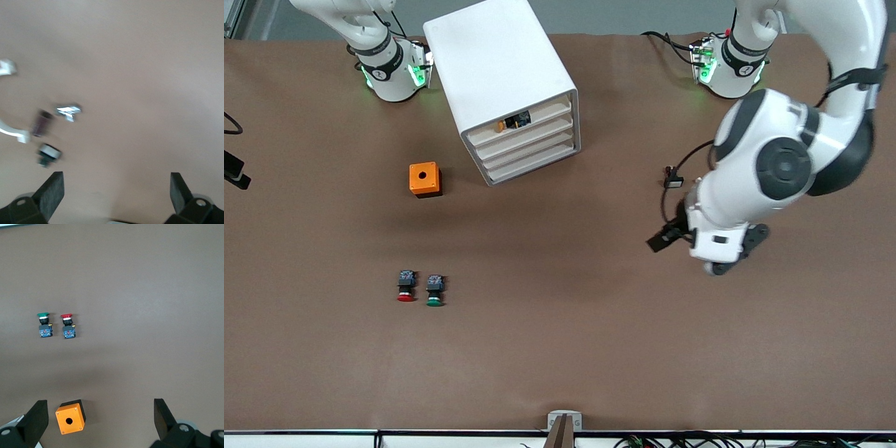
The distance from the gripper fingertips to the small dark block @ column 40, row 122 is what? Roughly is fine. About 33 cm.
